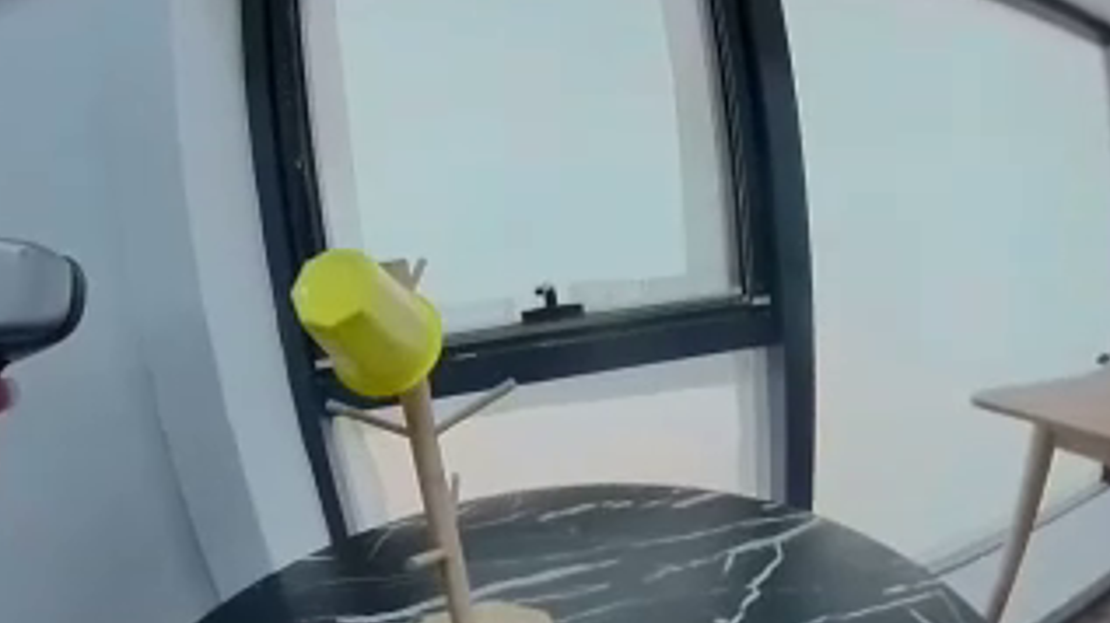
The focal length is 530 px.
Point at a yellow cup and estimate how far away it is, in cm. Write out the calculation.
Position in the image: (369, 323)
Edges: (331, 354), (400, 285)
Apparent size = √((400 - 331)² + (354 - 285)²) = 98 px
Actual size ≈ 5.2 cm
Distance from the camera = focal length × actual size / apparent size = 530 × 5.2 / 98 = 28.1 cm
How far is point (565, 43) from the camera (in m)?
0.902
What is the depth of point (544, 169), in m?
0.950
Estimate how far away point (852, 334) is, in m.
1.124
